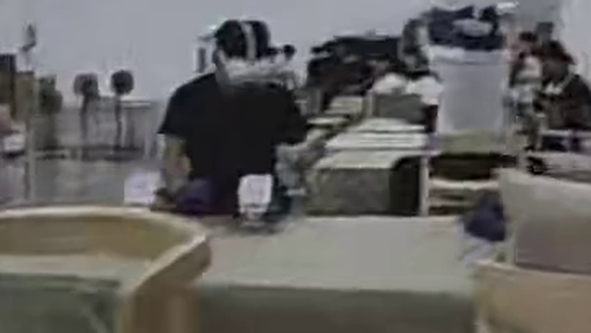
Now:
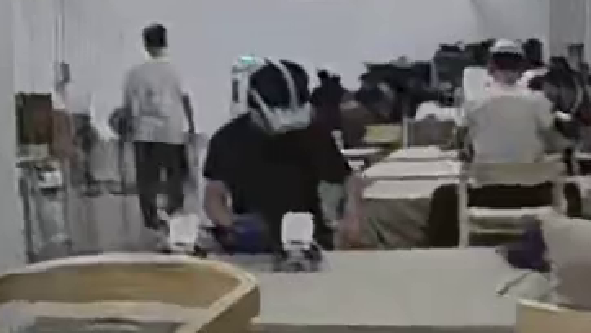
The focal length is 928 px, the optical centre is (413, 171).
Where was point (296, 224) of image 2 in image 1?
[253, 186]
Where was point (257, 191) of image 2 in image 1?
[215, 154]
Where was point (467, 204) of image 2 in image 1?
[429, 175]
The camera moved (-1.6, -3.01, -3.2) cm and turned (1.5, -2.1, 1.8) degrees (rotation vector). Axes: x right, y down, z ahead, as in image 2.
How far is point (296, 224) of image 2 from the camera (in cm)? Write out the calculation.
Match in image 1: (253, 186)
Lens distortion: small
With the camera's turn undone = (253, 186) rotated by (-1.5, 2.1, -1.8) degrees = (289, 215)
Shift in y = 215 - 224 = -9 px, too small to triangulate
Depth by eye ≈ 298.4 cm
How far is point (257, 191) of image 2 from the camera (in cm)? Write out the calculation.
Match in image 1: (215, 154)
Lens distortion: small
With the camera's turn undone = (215, 154) rotated by (-1.5, 2.1, -1.8) degrees = (250, 184)
Shift in x = 250 - 257 = -7 px, too small to triangulate
Depth by eye ≈ 341.1 cm
